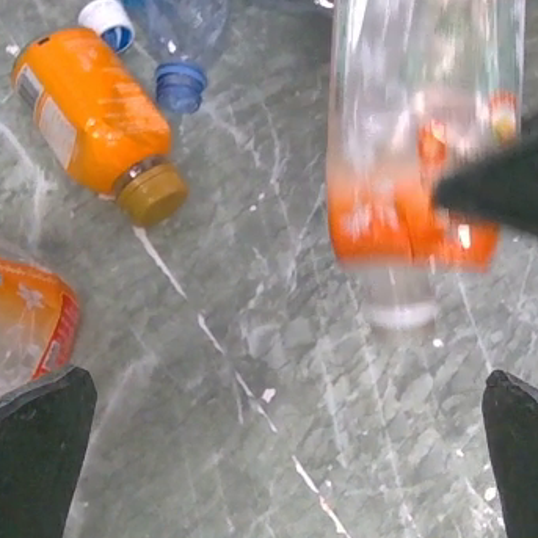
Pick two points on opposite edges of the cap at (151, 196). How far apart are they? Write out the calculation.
Actual size ≈ 3.7 cm
Edges: (127, 213), (181, 177)
Apparent size = √((181 - 127)² + (213 - 177)²) = 65 px
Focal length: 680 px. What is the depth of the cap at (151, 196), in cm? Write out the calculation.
Distance from the camera = focal length · actual size / apparent size = 680 · 3.7 / 65 = 38.7 cm
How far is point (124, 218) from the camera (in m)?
0.42
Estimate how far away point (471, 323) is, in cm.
43.4
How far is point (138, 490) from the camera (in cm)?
36.2
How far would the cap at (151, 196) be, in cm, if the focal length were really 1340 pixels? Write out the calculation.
Distance from the camera = focal length · actual size / apparent size = 1340 · 3.7 / 65 = 76.3 cm
